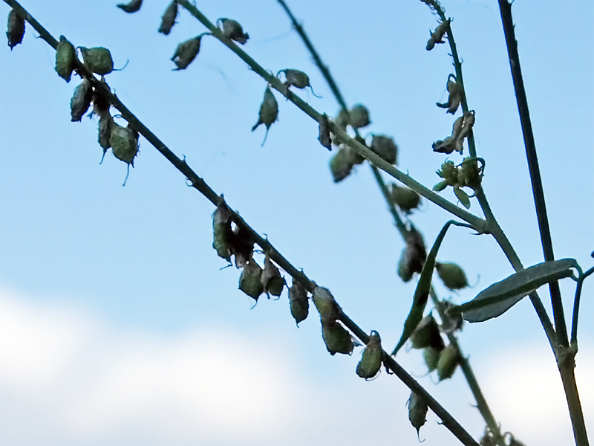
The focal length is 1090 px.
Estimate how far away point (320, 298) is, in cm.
12.2
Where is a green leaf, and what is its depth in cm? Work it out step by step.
Location: (513, 290)
Edge pixels: (462, 315), (574, 259)
Size in pixels = √((574 − 462)² + (315 − 259)²) = 125 px
Physical size ≈ 1.3 cm
Distance from the camera = focal length × physical size ÷ size in pixels = 1090 × 1.3 ÷ 125 = 11.3 cm
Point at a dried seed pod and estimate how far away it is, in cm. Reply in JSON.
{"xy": [223, 230], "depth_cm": 12.4}
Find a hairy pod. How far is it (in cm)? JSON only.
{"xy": [370, 357], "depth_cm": 12.1}
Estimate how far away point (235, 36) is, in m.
0.138
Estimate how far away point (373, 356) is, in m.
0.121
